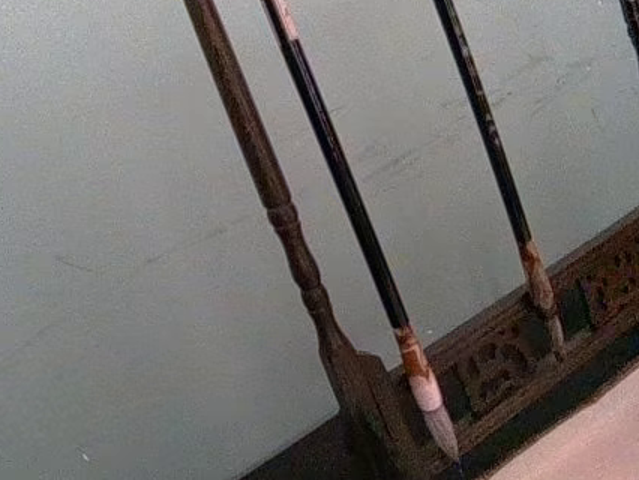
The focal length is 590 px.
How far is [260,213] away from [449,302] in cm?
17.6

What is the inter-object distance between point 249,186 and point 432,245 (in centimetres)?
15.6

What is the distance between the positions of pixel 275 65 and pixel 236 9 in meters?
0.044

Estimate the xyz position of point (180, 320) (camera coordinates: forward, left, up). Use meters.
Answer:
(0.404, 0.096, -0.055)

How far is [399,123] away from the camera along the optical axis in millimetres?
444

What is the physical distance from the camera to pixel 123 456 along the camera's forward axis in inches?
15.85

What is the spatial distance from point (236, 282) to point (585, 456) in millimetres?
239

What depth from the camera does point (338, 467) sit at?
42.2cm

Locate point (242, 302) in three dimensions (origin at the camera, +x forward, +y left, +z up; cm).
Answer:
(41.9, 5.5, -4.4)

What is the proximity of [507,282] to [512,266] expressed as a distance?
1.4 cm

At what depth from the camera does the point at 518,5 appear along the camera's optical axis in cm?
46.8

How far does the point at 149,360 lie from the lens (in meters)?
0.399

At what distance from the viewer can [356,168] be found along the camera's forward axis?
436 mm

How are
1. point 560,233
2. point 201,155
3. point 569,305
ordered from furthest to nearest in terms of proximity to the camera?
1. point 560,233
2. point 201,155
3. point 569,305

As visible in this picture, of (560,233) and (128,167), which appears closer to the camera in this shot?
(128,167)

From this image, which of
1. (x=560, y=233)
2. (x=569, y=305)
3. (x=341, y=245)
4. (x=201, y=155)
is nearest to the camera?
(x=569, y=305)

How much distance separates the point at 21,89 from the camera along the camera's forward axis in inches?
13.47

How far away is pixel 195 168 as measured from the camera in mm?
391

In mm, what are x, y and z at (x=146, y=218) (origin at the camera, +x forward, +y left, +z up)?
(384, 115, 14)

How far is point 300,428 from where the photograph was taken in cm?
45.1

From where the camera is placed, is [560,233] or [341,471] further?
[560,233]

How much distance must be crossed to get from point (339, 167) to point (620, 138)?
380 mm
